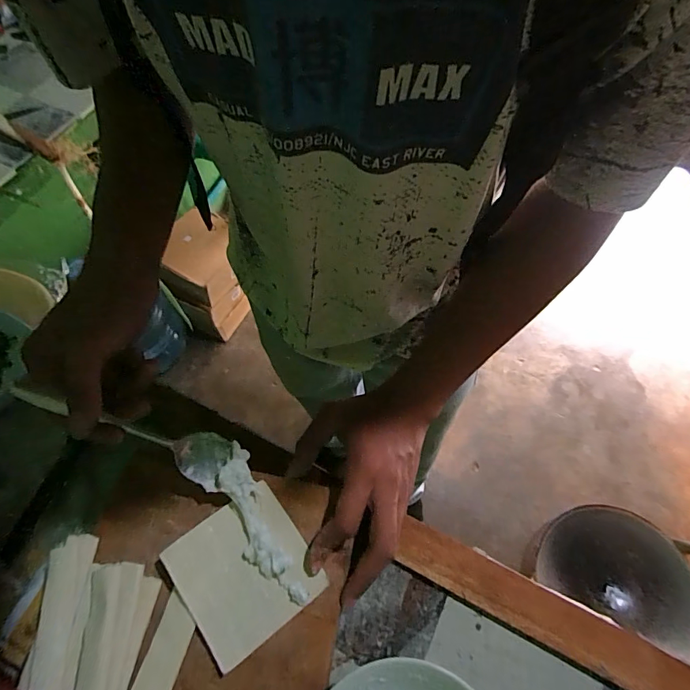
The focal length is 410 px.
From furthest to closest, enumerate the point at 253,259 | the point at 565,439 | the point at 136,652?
the point at 565,439, the point at 253,259, the point at 136,652

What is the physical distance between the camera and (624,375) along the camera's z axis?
4.313ft

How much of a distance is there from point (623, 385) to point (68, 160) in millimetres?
1521

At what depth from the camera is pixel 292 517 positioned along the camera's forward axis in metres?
0.351

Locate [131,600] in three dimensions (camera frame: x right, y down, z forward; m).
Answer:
(-0.162, 0.193, 0.314)

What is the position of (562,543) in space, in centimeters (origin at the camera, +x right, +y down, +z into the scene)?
(58.0, 52.8, 111.7)

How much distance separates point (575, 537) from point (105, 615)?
3.878 feet

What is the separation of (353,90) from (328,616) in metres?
0.354

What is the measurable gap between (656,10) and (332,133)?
0.500 ft

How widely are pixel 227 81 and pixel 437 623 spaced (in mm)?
419

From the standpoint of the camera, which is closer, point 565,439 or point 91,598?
point 91,598

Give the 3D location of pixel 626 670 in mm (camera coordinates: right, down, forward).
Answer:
(219, 252, 326)

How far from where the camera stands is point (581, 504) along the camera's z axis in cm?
115.8

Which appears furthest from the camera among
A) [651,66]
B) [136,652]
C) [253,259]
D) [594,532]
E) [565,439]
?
[565,439]

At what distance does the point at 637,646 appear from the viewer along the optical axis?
0.332 meters

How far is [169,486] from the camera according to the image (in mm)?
368

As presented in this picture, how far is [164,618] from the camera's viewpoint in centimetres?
32.2

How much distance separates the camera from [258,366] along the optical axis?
136.7cm

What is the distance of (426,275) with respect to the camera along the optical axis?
0.370 metres

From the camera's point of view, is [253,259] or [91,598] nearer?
[91,598]

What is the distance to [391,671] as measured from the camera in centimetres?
29.6

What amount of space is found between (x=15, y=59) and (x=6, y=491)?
0.782 meters

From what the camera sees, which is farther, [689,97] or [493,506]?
[493,506]
